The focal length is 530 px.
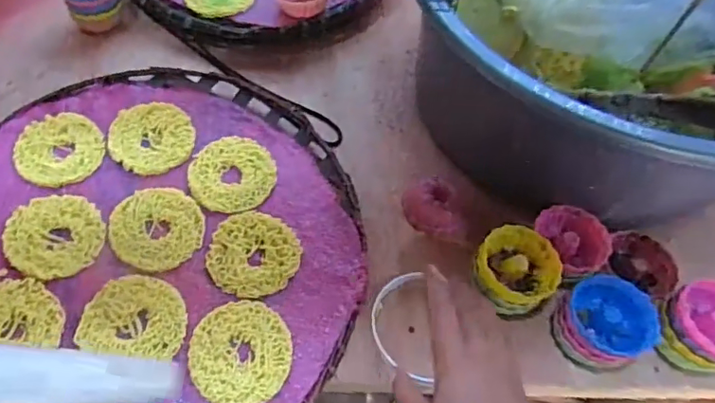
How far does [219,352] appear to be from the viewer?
412mm

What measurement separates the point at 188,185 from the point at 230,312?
0.128m

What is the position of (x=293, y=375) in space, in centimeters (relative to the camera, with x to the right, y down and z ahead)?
(-5.3, 13.4, 42.0)

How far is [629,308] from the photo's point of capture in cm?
45.2

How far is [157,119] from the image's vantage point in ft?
1.651

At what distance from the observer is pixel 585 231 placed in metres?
0.492

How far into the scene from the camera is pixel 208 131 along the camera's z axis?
510 mm

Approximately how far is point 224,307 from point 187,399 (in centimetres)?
7.3

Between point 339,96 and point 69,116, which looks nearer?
point 69,116

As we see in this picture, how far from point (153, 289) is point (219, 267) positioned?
5.6 centimetres

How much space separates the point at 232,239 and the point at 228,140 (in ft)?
0.332

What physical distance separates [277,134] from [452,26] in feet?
0.653

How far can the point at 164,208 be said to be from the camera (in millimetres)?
464

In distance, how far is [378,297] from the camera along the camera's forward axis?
464 millimetres

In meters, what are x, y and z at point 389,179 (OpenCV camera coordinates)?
(0.029, -0.023, 0.542)

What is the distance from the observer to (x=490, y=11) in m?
0.606

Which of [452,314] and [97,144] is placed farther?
[97,144]

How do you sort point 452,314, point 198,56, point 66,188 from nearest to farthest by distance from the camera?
point 452,314, point 66,188, point 198,56

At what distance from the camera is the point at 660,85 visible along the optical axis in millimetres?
563

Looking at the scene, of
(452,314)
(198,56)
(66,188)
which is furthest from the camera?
(198,56)

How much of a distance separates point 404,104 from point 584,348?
297 mm

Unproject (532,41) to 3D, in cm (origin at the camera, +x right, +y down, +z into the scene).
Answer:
(17.8, -16.8, 57.2)

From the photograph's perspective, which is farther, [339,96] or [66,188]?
[339,96]
